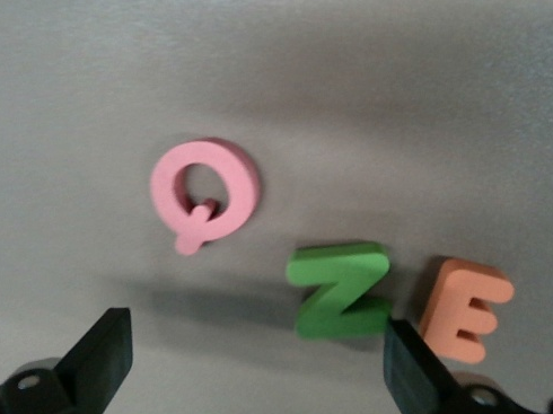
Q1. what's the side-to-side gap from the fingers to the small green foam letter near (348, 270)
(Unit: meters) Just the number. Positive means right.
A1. 0.029

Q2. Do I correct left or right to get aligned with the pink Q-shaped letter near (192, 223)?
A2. left

